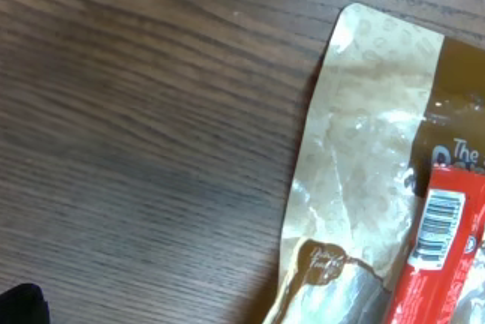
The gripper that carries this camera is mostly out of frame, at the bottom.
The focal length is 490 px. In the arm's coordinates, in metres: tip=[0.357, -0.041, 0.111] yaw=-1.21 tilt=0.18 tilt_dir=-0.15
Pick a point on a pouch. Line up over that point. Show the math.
Pouch: pixel (370, 153)
Going straight down, the gripper lands at: (270, 135)
Gap right in the image ≈ 0.040 m
Gap up in the image ≈ -0.003 m
Image right, in the arm's axes = (cos(yaw), sin(yaw)) = (cos(-1.21), sin(-1.21)) = (0.353, -0.936)
Image up, in the arm's axes = (-sin(yaw), cos(yaw)) = (0.936, 0.353)
Move = gap right · image right + gap up · image up = 0.040 · (0.353, -0.936) + (-0.003) · (0.936, 0.353) = (0.011, -0.038) m
Target = tip + move = (0.357, -0.041) + (0.011, -0.038) = (0.368, -0.079) m
Distance to move = √(0.011² + (-0.038)²) = 0.040 m
Lined up already (within 0.02 m)? 0.040 ≥ 0.02, so no
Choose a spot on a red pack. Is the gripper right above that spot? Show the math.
Red pack: pixel (442, 230)
Going straight down, the gripper lands at: (270, 135)
Gap right in the image ≈ 0.065 m
Gap up in the image ≈ -0.028 m
Image right, in the arm's axes = (cos(yaw), sin(yaw)) = (cos(-1.21), sin(-1.21)) = (0.353, -0.936)
Image up, in the arm's axes = (-sin(yaw), cos(yaw)) = (0.936, 0.353)
Move = gap right · image right + gap up · image up = 0.065 · (0.353, -0.936) + (-0.028) · (0.936, 0.353) = (-0.003, -0.071) m
Target = tip + move = (0.357, -0.041) + (-0.003, -0.071) = (0.354, -0.112) m
Distance to move = √((-0.003)² + (-0.071)²) = 0.071 m
Lined up (within 0.02 m)? 0.071 ≥ 0.02, so no
